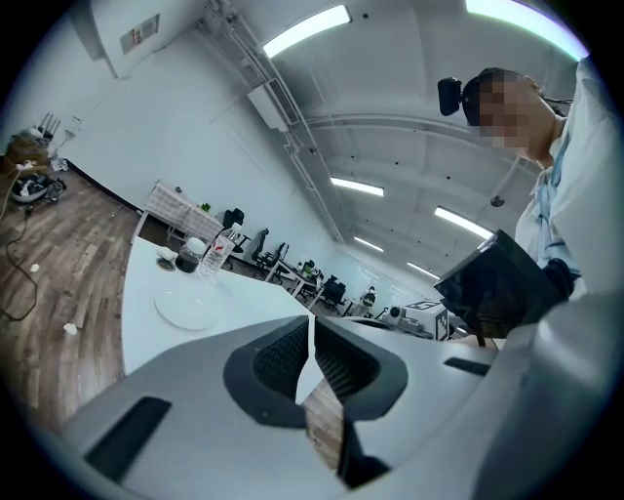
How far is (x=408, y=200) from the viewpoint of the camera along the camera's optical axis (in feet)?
10.339

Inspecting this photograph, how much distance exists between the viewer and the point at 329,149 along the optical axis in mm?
3201

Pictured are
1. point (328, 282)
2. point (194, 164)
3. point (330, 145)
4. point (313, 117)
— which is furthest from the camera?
point (328, 282)

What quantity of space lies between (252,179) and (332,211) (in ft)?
9.102

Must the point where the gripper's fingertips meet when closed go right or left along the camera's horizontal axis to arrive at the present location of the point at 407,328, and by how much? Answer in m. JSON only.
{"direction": "right", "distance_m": 0.134}

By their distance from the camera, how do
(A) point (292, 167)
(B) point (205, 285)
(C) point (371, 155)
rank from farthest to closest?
1. (A) point (292, 167)
2. (C) point (371, 155)
3. (B) point (205, 285)

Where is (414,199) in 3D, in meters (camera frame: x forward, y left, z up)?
(2.964, -2.423, 1.149)

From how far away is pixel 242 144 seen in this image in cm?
239.1

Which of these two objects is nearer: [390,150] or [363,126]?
[363,126]

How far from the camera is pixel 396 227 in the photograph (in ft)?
14.521

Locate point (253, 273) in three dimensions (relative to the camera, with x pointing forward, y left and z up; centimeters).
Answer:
(338.5, 142.5, -61.7)

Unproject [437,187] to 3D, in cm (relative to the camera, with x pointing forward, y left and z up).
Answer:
(229.1, -250.1, 120.9)

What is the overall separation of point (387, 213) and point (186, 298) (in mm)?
4790

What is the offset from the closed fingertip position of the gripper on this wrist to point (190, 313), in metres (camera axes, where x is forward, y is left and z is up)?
(0.152, 0.283, -0.096)

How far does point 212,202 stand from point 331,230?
13.990 feet

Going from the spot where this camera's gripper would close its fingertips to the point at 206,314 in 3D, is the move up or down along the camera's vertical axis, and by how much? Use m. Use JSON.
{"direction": "down", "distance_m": 0.110}

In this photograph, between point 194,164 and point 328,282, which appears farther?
point 328,282

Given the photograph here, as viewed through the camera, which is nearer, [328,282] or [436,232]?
[436,232]

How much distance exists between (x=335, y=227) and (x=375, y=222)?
146.2 cm

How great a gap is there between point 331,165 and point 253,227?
2611 mm

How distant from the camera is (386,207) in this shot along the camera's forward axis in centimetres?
390.4

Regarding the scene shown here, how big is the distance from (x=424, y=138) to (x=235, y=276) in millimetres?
3016

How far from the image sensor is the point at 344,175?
3746 millimetres

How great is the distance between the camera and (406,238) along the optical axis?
15.219 ft

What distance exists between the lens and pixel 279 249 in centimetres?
429.7

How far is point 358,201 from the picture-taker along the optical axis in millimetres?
4523

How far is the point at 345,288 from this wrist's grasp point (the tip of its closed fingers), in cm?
545.7
